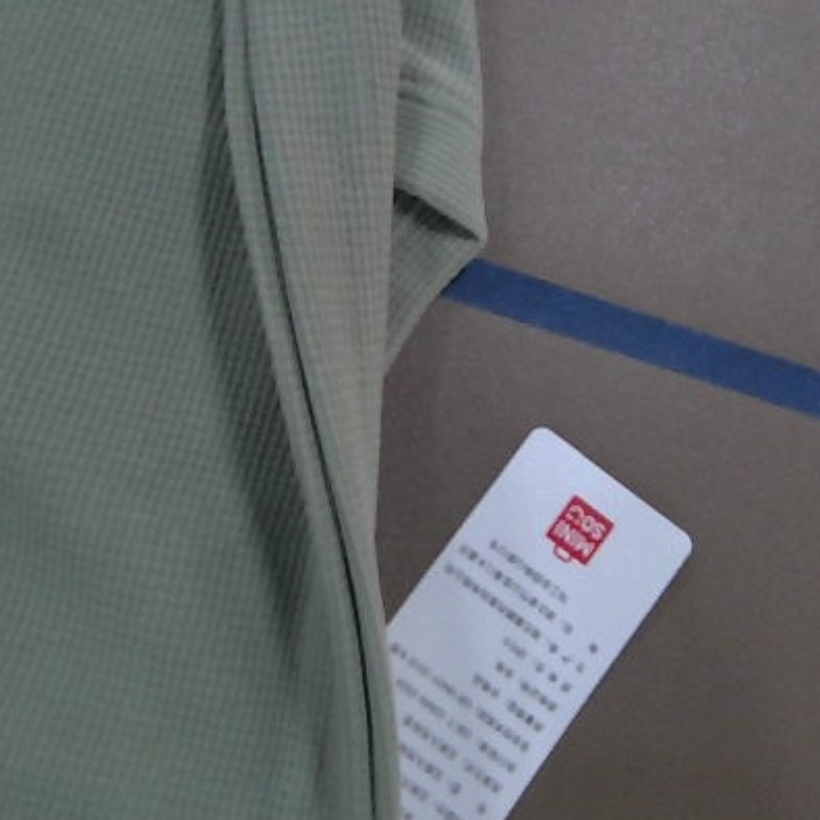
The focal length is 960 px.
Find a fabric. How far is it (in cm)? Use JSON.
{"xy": [137, 181], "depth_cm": 18.4}
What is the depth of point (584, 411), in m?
0.193
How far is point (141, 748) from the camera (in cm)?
17.5
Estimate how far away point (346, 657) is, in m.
0.168
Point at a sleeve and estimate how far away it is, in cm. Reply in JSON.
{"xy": [437, 156], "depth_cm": 19.4}
